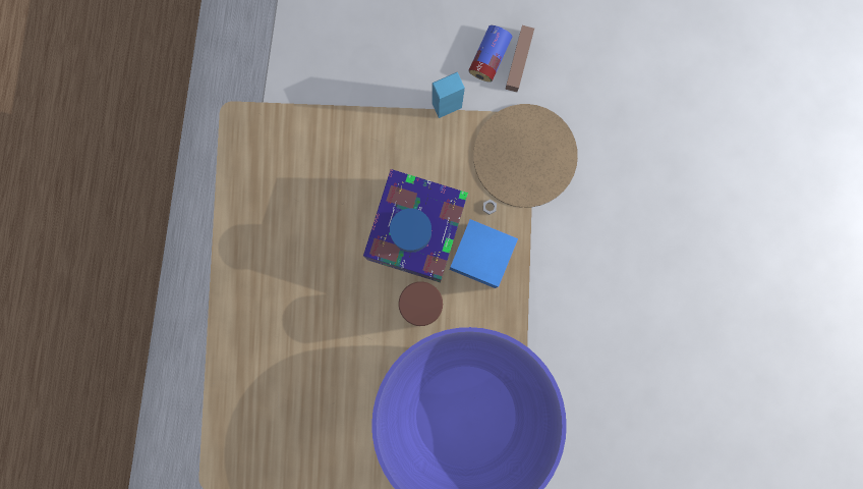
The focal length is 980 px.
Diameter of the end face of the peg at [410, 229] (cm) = 3.8
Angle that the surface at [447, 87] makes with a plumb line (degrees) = 89
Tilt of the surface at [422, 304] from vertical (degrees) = 90
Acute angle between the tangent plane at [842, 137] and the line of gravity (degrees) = 90
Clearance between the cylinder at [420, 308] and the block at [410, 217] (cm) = 0.6
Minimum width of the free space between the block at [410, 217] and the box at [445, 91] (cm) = 7.2
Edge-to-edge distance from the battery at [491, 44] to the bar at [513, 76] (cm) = 0.6
